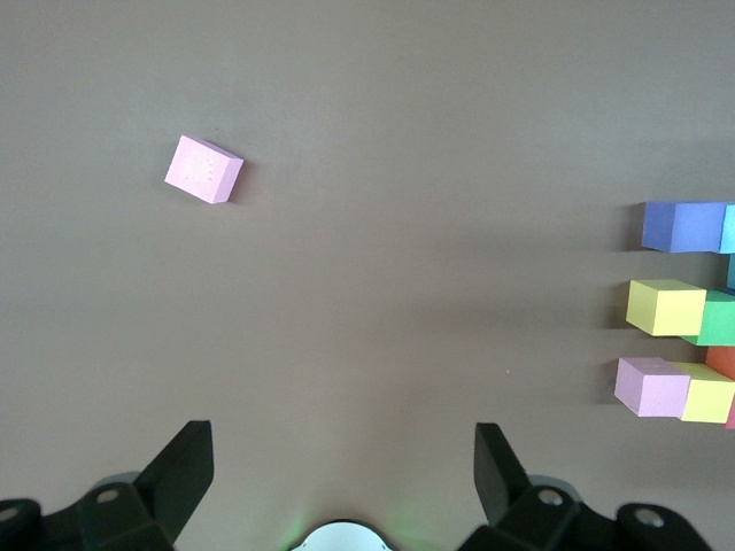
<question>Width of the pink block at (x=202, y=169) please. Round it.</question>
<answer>8 cm</answer>
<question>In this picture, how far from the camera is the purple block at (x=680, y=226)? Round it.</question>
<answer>54 cm</answer>
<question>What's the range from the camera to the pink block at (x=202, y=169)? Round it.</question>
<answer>53 cm</answer>
